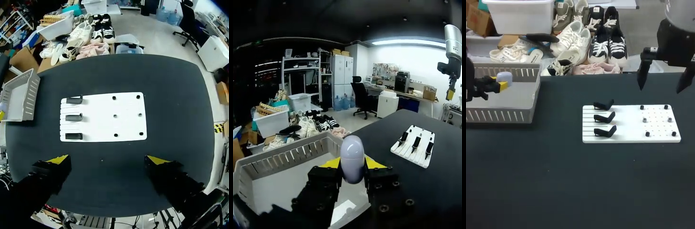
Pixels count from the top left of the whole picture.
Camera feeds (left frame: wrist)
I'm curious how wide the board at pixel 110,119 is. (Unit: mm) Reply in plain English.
The breadth of the board at pixel 110,119 is about 160mm.
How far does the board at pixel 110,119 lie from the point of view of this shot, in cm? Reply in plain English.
The depth of the board at pixel 110,119 is 32.3cm.
